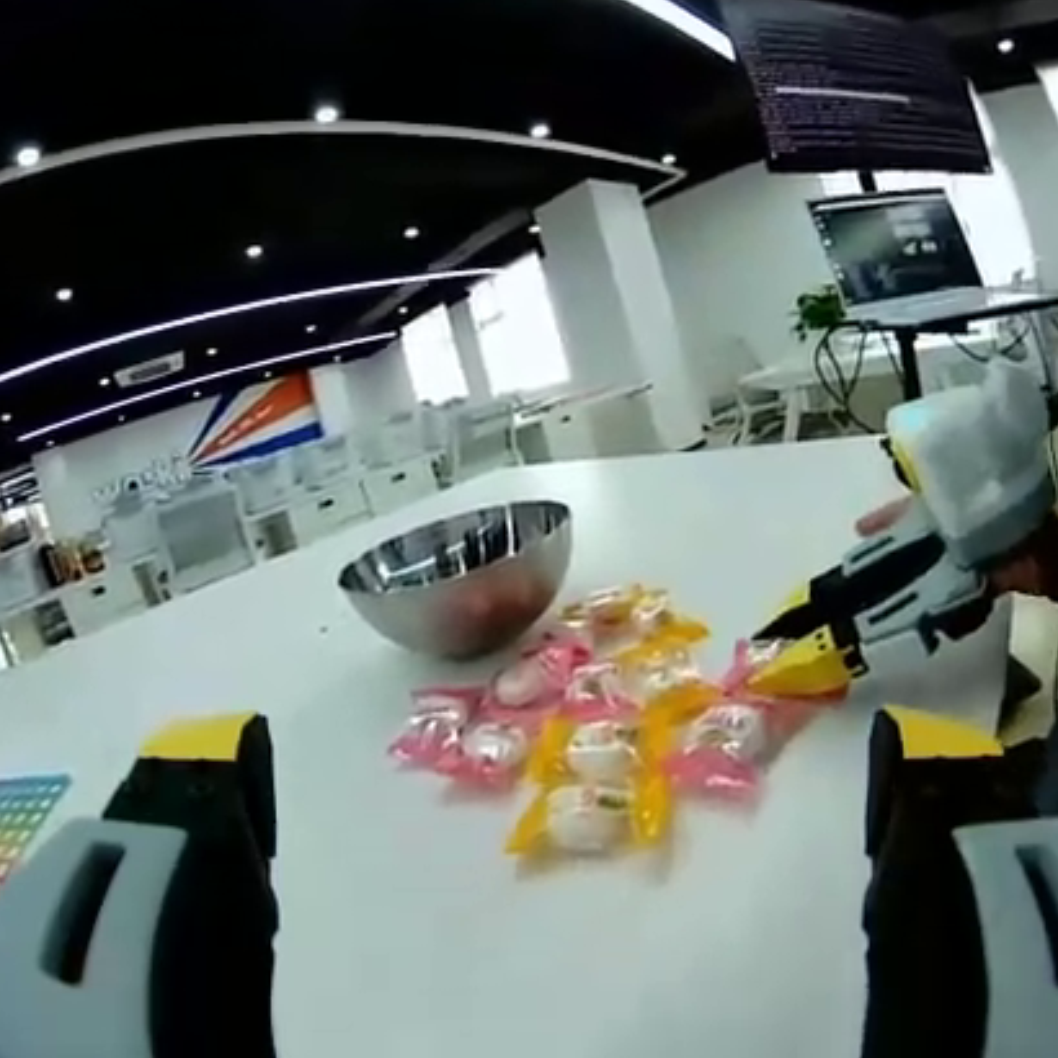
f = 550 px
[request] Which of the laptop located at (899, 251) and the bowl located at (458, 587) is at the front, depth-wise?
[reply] bowl
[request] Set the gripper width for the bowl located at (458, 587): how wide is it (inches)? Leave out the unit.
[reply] 6.3
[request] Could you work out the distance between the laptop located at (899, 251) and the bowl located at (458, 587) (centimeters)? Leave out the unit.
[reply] 98.7
